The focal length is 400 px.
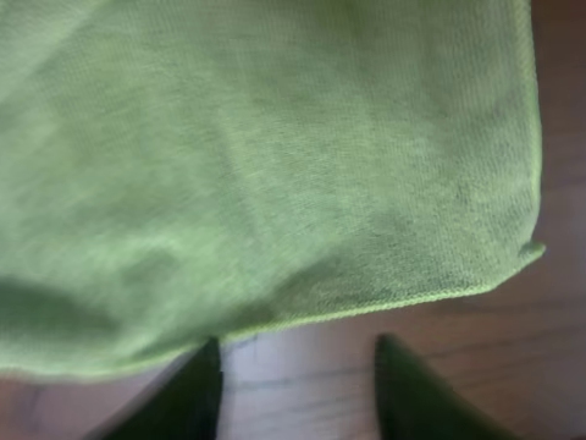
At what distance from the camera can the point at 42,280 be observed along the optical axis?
0.181 m

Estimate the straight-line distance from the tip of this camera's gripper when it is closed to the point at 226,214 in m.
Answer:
0.097

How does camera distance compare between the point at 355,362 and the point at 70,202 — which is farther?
the point at 355,362

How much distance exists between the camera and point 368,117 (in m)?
0.171

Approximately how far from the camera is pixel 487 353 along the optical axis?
0.739ft

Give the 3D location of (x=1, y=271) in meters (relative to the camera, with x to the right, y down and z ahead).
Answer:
(-0.131, 0.023, 0.177)

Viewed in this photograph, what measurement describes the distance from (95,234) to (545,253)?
0.222 m

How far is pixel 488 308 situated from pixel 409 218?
0.077m

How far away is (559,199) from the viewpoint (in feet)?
0.642

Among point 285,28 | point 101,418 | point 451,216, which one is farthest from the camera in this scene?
point 101,418

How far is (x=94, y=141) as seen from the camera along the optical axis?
0.532 feet

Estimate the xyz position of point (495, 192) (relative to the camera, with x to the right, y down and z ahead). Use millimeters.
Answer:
(84, -11, 164)

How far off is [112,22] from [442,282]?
0.587 feet

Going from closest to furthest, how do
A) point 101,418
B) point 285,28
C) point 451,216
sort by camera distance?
point 285,28
point 451,216
point 101,418

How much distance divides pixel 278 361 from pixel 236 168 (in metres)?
0.106

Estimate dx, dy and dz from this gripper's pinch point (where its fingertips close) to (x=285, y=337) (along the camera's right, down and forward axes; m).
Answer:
(-0.004, 0.027, 0.112)

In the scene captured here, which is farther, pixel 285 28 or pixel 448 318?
pixel 448 318

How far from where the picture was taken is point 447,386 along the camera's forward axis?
23.0 cm

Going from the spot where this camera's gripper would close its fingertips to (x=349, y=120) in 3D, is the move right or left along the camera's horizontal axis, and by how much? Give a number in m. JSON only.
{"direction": "right", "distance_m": 0.025}

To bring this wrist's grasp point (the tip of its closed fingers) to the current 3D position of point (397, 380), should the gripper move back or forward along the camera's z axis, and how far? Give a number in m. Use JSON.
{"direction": "back", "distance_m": 0.024}

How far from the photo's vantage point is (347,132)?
6.80 inches

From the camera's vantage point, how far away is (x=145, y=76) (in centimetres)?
15.6

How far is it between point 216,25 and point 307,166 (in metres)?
0.067

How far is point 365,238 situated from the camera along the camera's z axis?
0.190 meters

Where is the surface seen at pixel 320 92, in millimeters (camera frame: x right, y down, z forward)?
(12, -53, 166)

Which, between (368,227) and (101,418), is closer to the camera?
(368,227)

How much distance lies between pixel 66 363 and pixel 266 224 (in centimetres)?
12.3
